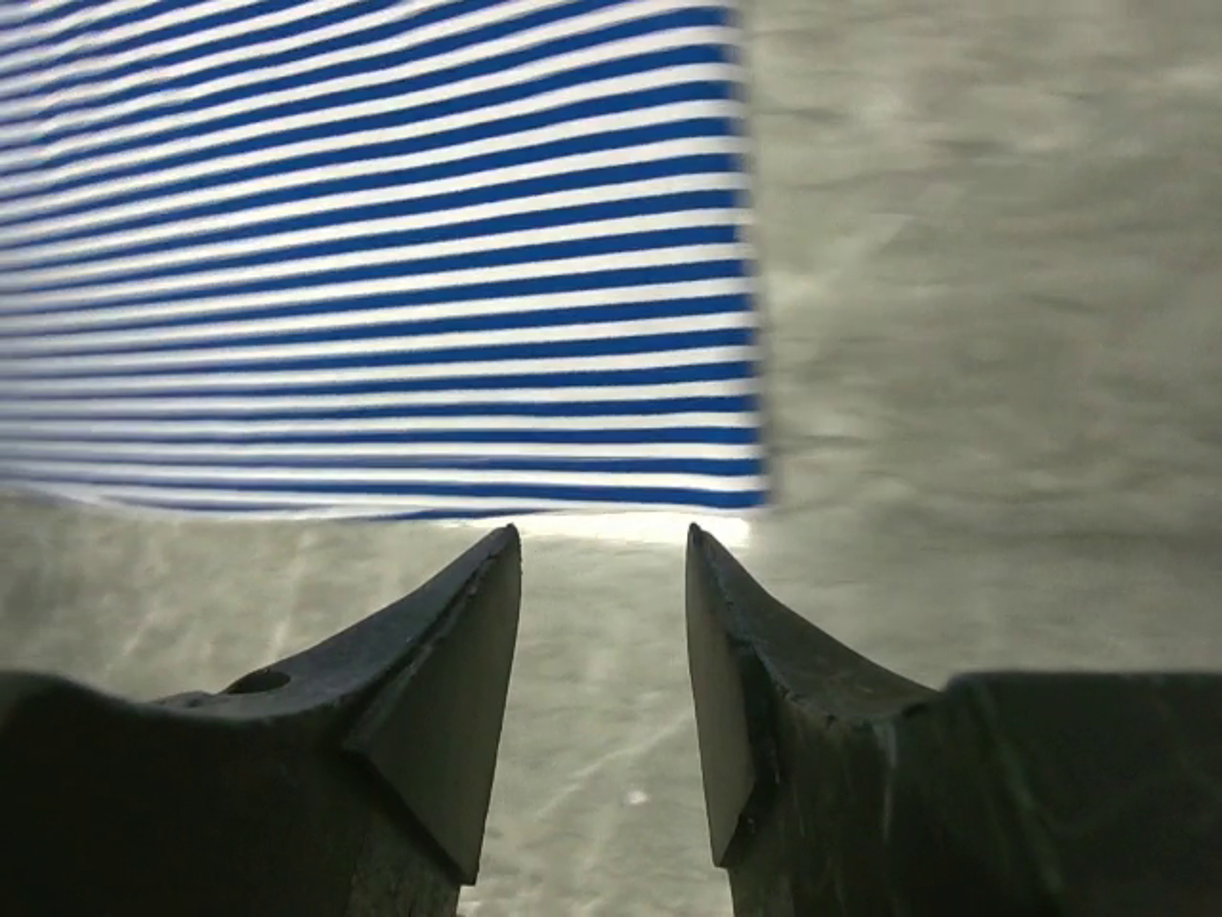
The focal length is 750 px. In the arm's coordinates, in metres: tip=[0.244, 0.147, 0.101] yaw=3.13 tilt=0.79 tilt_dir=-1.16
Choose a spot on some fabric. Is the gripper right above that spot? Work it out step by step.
Fabric: at (363, 256)
Spot straight below the gripper: (726, 468)
Offset right in the picture ~ -0.133 m
Offset up in the picture ~ 0.067 m
Picture right, in the arm's axes = (cos(yaw), sin(yaw)) = (cos(3.13), sin(3.13)) = (-1.000, 0.012)
Picture up, in the arm's axes = (-sin(yaw), cos(yaw)) = (-0.012, -1.000)
Move = offset right * picture right + offset up * picture up = -0.133 * (-1.000, 0.012) + 0.067 * (-0.012, -1.000) = (0.132, -0.069) m
Target = tip + move = (0.244, 0.147) + (0.132, -0.069) = (0.376, 0.078) m
Distance to move = sqrt(0.132**2 + (-0.069)**2) = 0.149 m
Lined up (within 0.02 m)? 0.149 >= 0.02, so no
